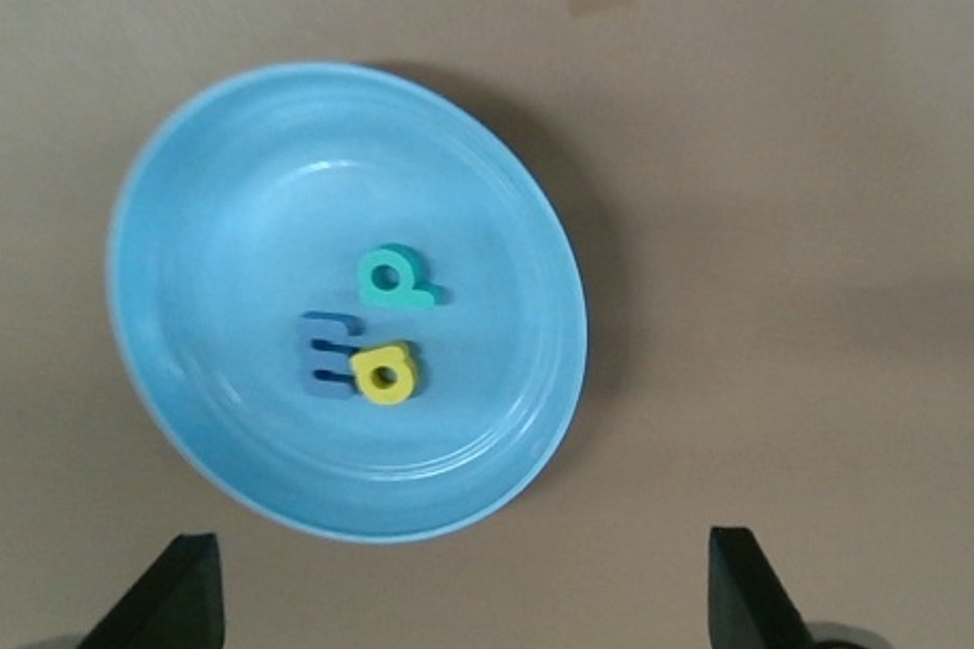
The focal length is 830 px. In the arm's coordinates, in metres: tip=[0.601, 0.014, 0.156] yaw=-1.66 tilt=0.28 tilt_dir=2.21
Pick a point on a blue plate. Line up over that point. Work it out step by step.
Blue plate: at (239, 247)
Going straight down, the gripper lands at: (575, 299)
Gap right in the image: about -0.144 m
Gap up in the image: about 0.008 m
Image right, in the arm's axes = (cos(yaw), sin(yaw)) = (cos(-1.66), sin(-1.66)) = (-0.089, -0.996)
Image up, in the arm's axes = (-sin(yaw), cos(yaw)) = (0.996, -0.089)
Move = gap right * image right + gap up * image up = -0.144 * (-0.089, -0.996) + 0.008 * (0.996, -0.089) = (0.021, 0.143) m
Target = tip + move = (0.601, 0.014) + (0.021, 0.143) = (0.622, 0.157) m
Distance to move = sqrt(0.021^2 + 0.143^2) = 0.145 m
Already lined up (within 0.02 m)? 0.145 >= 0.02, so no
